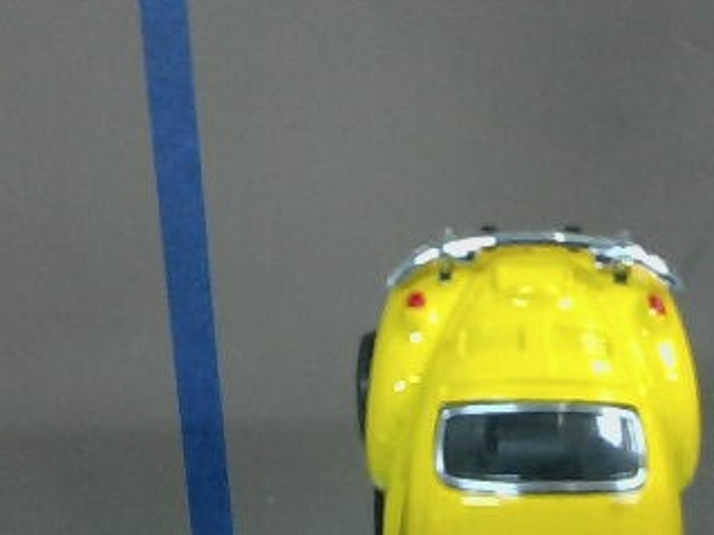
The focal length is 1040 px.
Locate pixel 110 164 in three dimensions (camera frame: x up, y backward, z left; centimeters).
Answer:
(2.3, -23.6, 5.4)

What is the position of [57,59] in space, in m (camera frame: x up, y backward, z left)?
(0.045, -0.231, 0.065)

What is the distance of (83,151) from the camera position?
23.6 centimetres

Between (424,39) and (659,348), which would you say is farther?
(424,39)

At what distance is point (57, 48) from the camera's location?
0.230 m

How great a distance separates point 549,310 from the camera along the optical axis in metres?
0.137

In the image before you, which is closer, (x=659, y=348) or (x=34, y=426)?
(x=659, y=348)

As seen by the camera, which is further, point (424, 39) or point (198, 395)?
point (198, 395)

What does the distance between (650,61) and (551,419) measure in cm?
11.9

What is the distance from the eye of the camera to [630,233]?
0.762 ft

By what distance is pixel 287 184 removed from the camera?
23.5 cm

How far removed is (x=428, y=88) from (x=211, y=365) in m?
0.082

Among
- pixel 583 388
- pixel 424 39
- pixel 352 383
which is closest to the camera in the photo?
pixel 583 388

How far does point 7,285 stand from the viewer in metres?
0.245

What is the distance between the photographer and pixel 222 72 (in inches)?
9.02

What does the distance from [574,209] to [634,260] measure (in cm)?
8.5

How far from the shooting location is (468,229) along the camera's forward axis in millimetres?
234

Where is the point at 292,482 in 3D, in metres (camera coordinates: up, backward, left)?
(-0.051, -0.254, 0.015)

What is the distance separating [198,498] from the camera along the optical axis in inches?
10.10

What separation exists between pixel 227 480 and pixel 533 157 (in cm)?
10.6

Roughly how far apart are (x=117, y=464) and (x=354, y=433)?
0.187ft

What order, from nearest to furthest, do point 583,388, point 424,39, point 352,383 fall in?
1. point 583,388
2. point 424,39
3. point 352,383

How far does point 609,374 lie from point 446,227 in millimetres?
106
